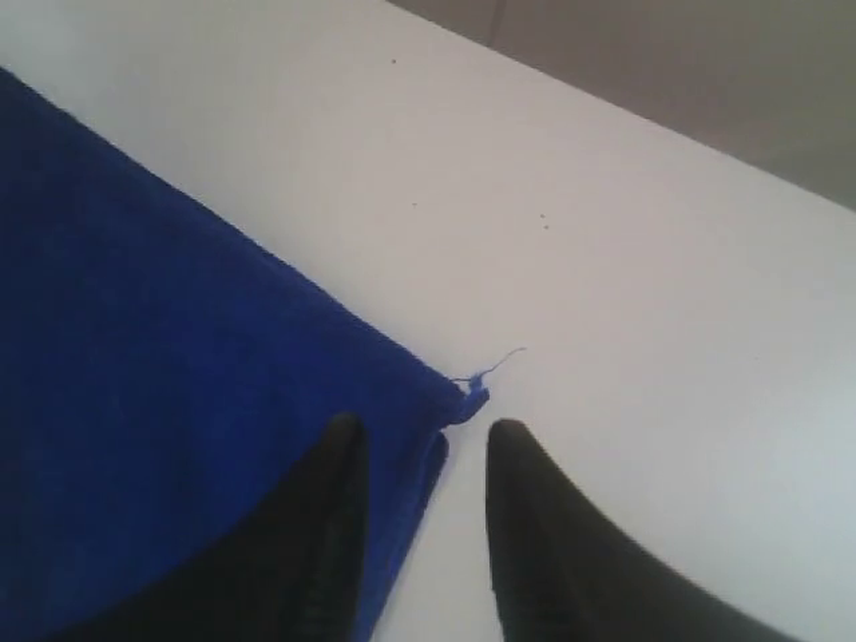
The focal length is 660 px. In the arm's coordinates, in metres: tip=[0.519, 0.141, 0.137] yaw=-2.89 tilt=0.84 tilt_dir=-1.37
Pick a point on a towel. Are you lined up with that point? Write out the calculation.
Towel: pixel (162, 308)
Going straight down, the gripper lands at: (391, 552)
Gap right in the image ≈ -0.097 m
Gap up in the image ≈ 0.091 m
Image right, in the arm's axes = (cos(yaw), sin(yaw)) = (cos(-2.89), sin(-2.89)) = (-0.969, -0.249)
Image up, in the arm's axes = (-sin(yaw), cos(yaw)) = (0.249, -0.969)
Move = gap right * image right + gap up * image up = -0.097 * (-0.969, -0.249) + 0.091 * (0.249, -0.969) = (0.117, -0.064) m
Target = tip + move = (0.519, 0.141) + (0.117, -0.064) = (0.636, 0.077) m
Distance to move = sqrt(0.117^2 + (-0.064)^2) = 0.133 m
Lined up (within 0.02 m)? 0.133 >= 0.02, so no
